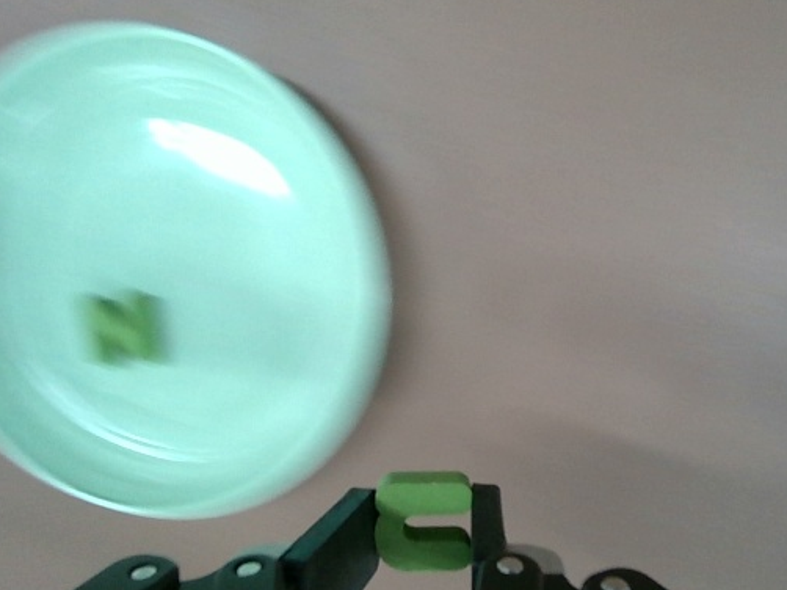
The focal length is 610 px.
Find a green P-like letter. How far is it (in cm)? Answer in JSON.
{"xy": [406, 493], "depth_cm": 15.0}
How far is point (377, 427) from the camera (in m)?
0.268
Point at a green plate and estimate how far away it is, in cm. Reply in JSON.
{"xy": [170, 289], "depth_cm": 26.4}
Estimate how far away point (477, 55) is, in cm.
24.0
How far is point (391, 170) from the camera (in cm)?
25.0
